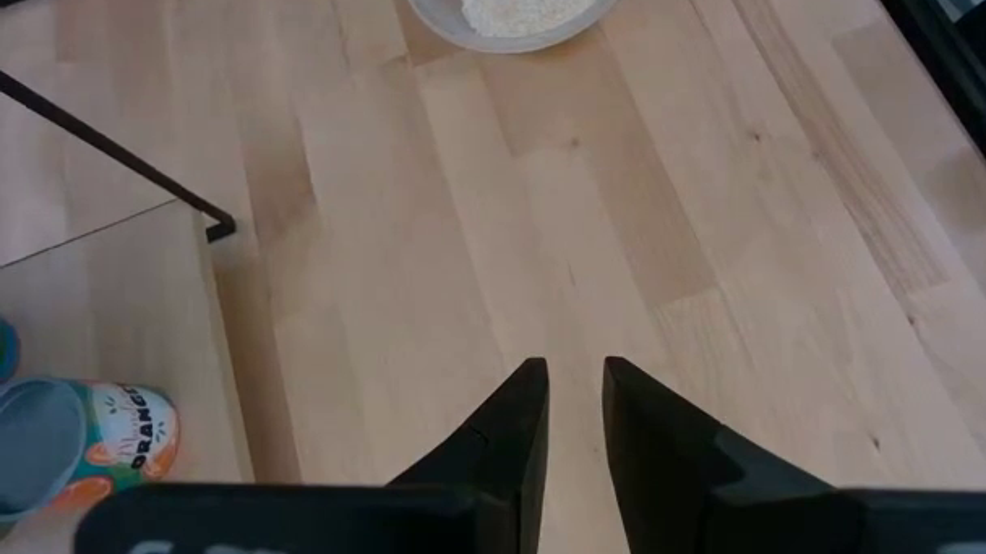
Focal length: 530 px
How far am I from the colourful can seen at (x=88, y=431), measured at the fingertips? 24.8 cm
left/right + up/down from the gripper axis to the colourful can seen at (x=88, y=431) left by 20.8 cm / down by 8.8 cm
